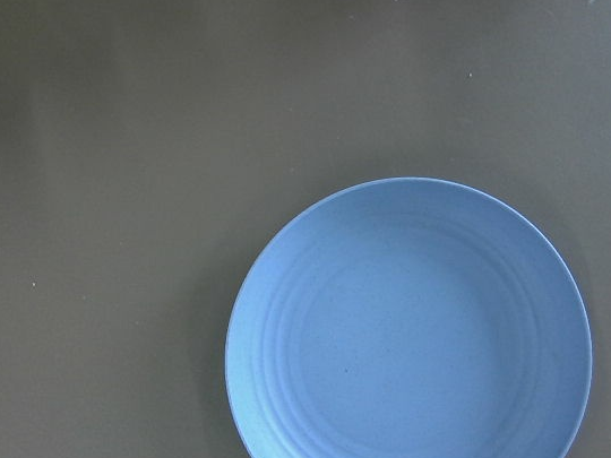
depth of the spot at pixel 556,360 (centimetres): 34
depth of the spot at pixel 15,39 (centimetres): 35
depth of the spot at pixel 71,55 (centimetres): 35
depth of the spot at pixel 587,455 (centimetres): 35
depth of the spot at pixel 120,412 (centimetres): 35
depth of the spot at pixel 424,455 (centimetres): 34
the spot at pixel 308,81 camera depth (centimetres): 35
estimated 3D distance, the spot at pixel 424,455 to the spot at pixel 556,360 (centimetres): 11
